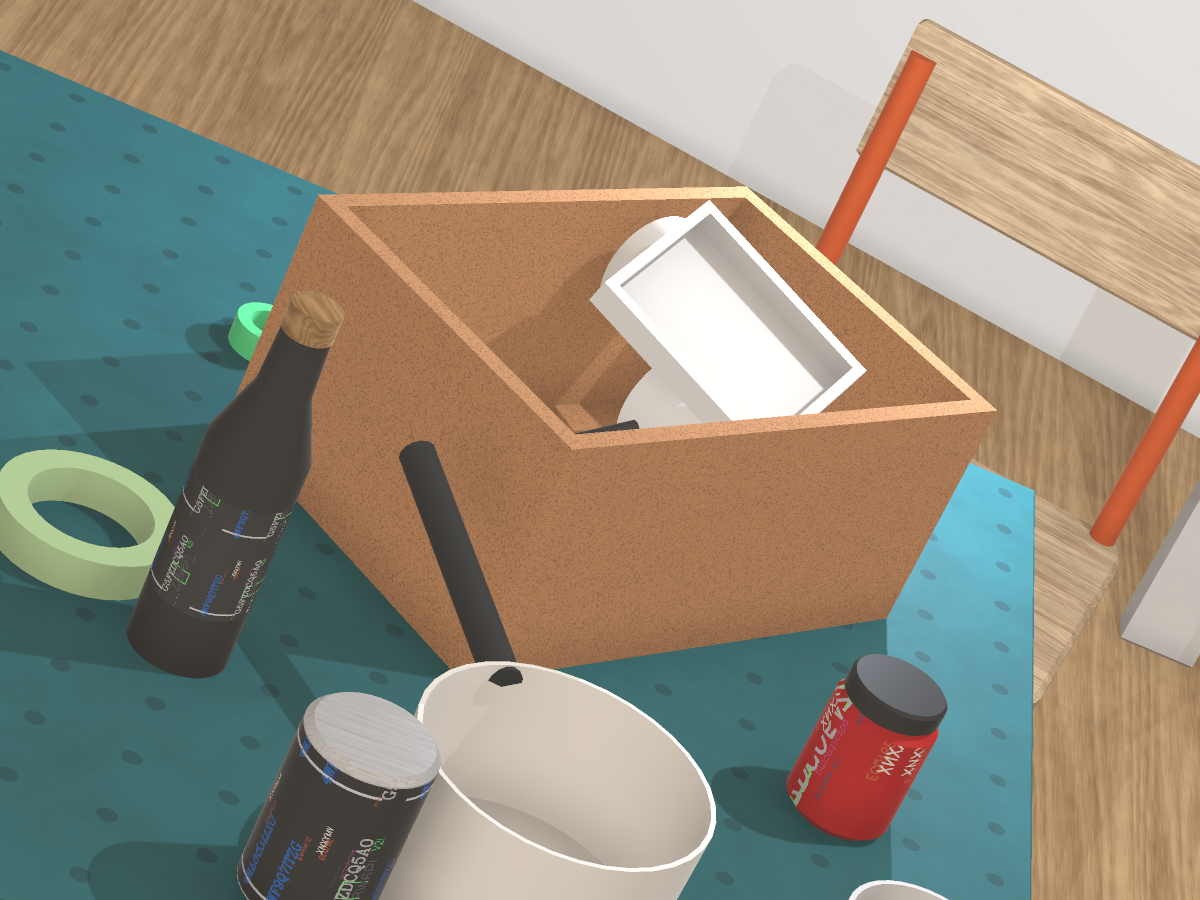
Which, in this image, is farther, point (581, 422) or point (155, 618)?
point (581, 422)

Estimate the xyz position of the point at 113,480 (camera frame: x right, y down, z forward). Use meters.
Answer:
(-0.283, 0.018, 2.042)

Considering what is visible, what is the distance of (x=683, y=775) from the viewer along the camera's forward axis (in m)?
1.901

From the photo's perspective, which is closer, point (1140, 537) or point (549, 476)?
point (549, 476)

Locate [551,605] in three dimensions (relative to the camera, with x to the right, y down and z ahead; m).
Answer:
(-0.028, 0.091, 2.061)

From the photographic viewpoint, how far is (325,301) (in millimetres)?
1873

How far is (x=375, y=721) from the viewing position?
5.849ft

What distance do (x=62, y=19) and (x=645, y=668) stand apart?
2.760 m

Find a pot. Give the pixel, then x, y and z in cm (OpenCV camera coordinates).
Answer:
(538, 763), at (-3.4, 17.4, 194.6)

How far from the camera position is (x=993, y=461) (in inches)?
185.04

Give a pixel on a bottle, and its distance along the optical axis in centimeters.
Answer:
[235, 503], 189.1 centimeters

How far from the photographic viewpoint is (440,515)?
197.4cm

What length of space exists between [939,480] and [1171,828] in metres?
1.919

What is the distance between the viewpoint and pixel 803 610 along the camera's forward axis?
224.6cm

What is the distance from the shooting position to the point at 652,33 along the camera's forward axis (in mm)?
5117

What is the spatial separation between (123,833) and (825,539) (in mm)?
574

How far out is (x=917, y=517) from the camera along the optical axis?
7.425ft

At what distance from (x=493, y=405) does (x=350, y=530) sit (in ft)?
0.496

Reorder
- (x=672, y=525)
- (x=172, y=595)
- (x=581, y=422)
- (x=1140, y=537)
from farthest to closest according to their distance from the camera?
(x=1140, y=537)
(x=581, y=422)
(x=672, y=525)
(x=172, y=595)
